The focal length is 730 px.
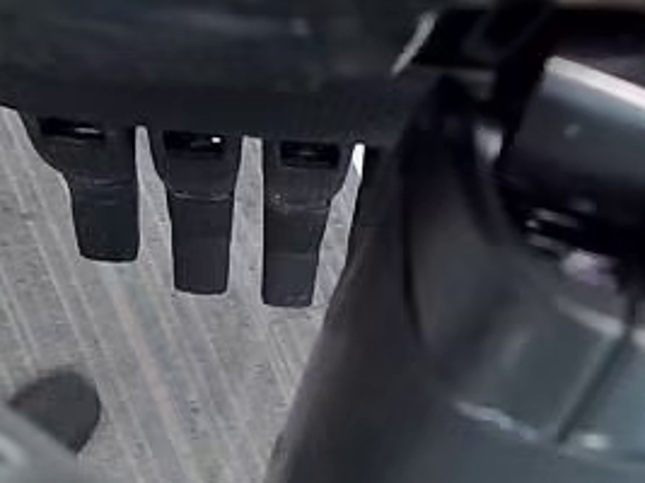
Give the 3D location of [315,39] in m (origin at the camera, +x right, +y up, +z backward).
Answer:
(-0.001, 0.015, -0.057)

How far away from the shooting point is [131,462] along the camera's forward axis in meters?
0.61

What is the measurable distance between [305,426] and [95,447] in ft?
1.95

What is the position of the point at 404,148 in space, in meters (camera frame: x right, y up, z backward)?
(0.007, 0.007, -0.061)

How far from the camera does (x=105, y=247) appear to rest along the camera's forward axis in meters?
0.15

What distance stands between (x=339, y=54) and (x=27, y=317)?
0.62 metres

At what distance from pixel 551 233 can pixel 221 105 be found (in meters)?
0.05

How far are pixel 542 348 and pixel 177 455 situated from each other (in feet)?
2.04

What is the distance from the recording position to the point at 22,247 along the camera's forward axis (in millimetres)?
641

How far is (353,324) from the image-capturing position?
2.41 inches

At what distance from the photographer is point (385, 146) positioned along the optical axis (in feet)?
0.31

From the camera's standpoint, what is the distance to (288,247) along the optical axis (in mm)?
138

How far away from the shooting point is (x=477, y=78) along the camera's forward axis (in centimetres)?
5.9

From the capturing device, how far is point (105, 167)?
12.1cm

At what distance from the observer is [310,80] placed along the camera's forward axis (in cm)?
6.7

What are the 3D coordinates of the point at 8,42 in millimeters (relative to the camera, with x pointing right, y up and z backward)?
(-23, 15, -57)

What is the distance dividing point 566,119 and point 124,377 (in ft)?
2.05

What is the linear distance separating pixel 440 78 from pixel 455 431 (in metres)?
0.03
